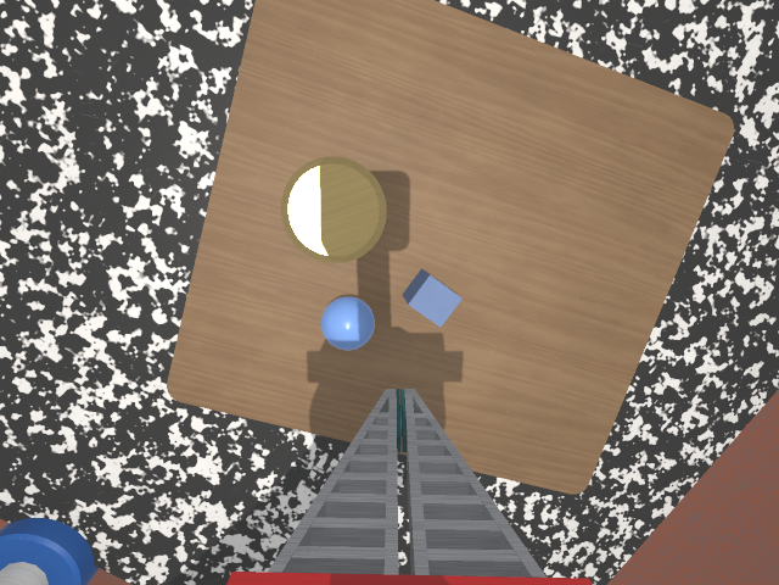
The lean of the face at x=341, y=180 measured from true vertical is 90 deg.
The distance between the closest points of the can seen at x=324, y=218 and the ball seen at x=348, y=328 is 39 millimetres.
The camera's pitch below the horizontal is 79 deg.
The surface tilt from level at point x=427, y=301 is 0 deg.
